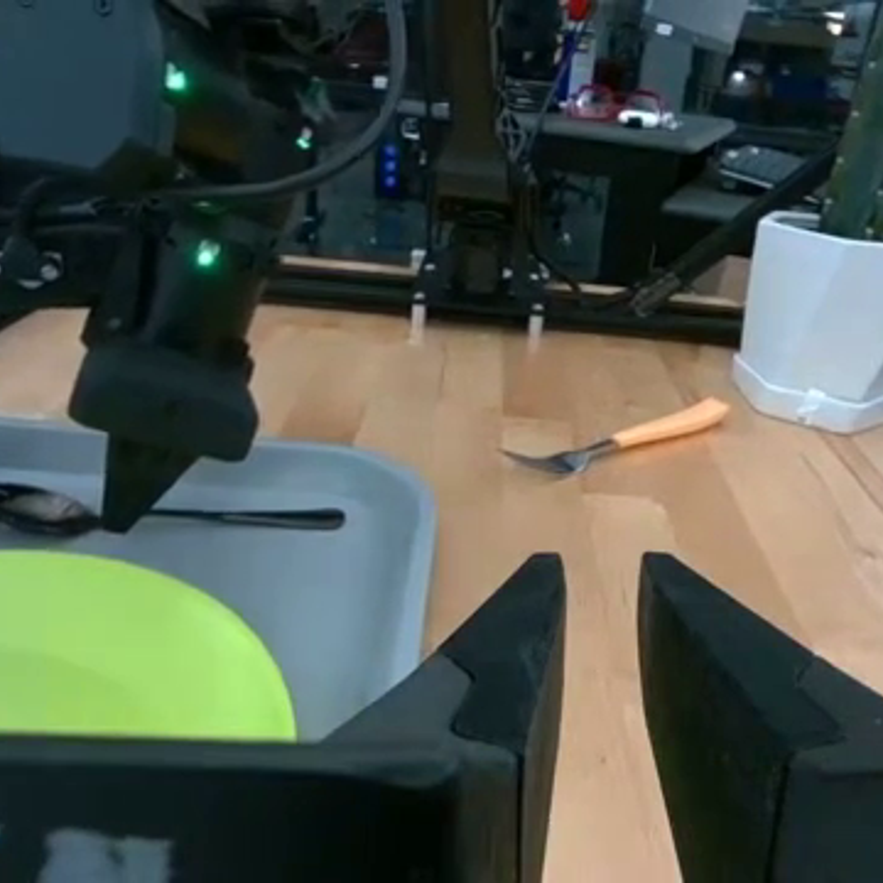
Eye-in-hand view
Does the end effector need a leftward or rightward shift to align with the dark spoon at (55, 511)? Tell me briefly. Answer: Pretty sure it's left.
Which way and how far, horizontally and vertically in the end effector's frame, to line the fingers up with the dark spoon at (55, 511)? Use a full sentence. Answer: It's 24.4 centimeters to the left and 10.7 centimeters down in the gripper's frame.
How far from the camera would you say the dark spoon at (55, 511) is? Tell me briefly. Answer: That's 39.1 centimeters.
